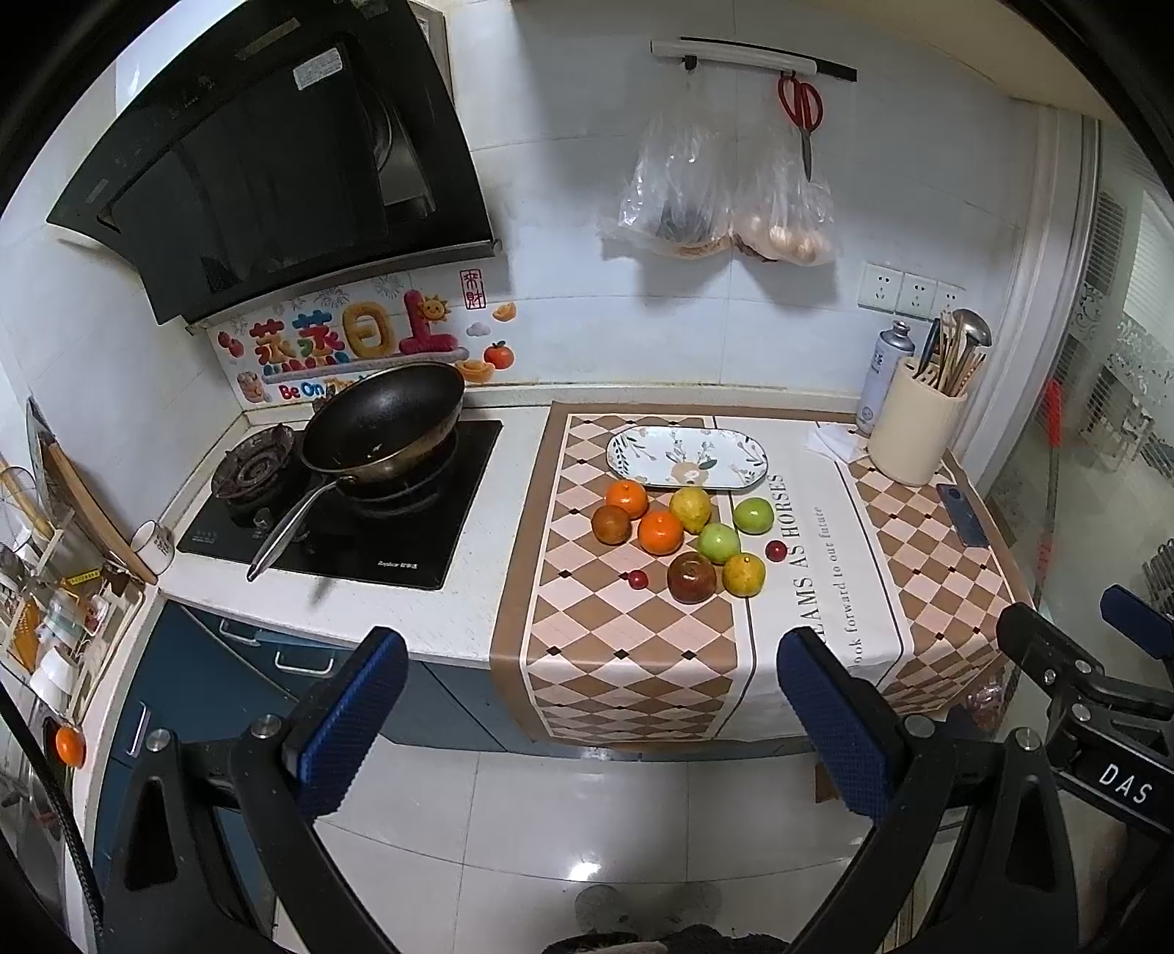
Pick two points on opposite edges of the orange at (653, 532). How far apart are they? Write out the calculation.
Real size ≈ 6.4 cm
Opposite edges: (637, 532), (683, 532)
Size in pixels = 683 - 637 = 46 px
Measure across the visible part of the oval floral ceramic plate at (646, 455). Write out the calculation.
Real size ≈ 28.0 cm
Opposite edges: (606, 454), (767, 460)
Size in pixels = √((767 - 606)² + (460 - 454)²) = 161 px
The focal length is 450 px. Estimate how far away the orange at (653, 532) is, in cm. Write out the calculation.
Distance from the camera = focal length × real size / size in pixels = 450 × 6.4 / 46 = 62.6 cm
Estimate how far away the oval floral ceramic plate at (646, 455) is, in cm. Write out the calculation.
Distance from the camera = focal length × real size / size in pixels = 450 × 28.0 / 161 = 78.3 cm
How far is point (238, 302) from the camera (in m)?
0.667
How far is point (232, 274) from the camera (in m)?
0.595
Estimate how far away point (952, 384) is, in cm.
57.8
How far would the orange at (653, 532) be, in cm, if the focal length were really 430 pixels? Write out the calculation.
Distance from the camera = focal length × real size / size in pixels = 430 × 6.4 / 46 = 59.8 cm
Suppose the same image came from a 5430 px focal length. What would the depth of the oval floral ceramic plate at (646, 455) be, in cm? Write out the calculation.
Distance from the camera = focal length × real size / size in pixels = 5430 × 28.0 / 161 = 944.3 cm
